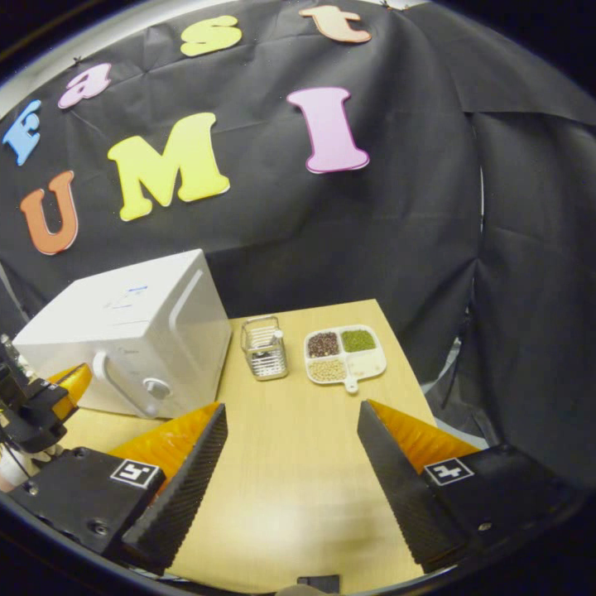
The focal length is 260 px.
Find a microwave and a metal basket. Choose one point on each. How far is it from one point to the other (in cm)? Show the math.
Microwave: at (133, 321), depth ≈ 33.1 cm
Metal basket: at (262, 334), depth ≈ 54.7 cm
Gap in the image plane ≈ 17.4 cm
Depth gap = 54.7 − 33.1 = 21.6 cm
Distance = √(gap in the image plane² + depth gap²) = √(17.4² + 21.6²) = 27.7 cm
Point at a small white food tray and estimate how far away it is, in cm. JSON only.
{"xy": [335, 367], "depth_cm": 51.3}
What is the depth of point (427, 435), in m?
0.091
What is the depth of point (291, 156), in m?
0.575
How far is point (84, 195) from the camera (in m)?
0.599
